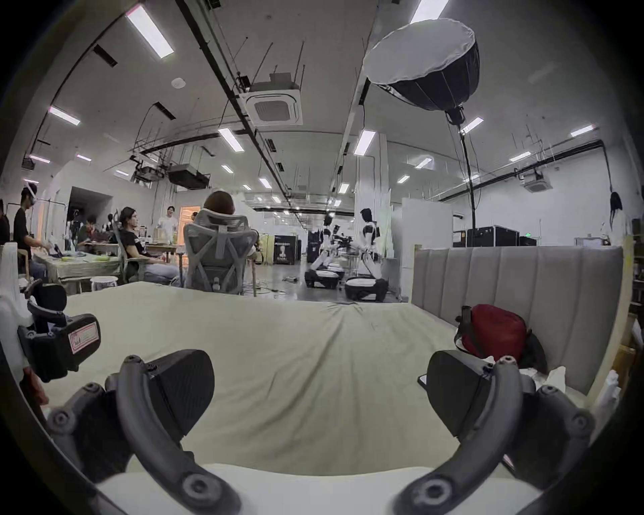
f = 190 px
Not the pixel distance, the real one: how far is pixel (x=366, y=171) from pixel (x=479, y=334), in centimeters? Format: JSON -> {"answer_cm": 647.0}
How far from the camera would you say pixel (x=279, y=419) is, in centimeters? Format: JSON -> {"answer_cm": 25.3}
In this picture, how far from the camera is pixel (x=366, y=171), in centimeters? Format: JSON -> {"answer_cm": 598.1}
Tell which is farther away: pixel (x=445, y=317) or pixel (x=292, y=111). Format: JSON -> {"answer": "pixel (x=292, y=111)"}
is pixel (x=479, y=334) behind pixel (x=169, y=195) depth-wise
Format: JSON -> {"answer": false}
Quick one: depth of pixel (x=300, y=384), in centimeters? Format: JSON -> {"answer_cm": 36.9}
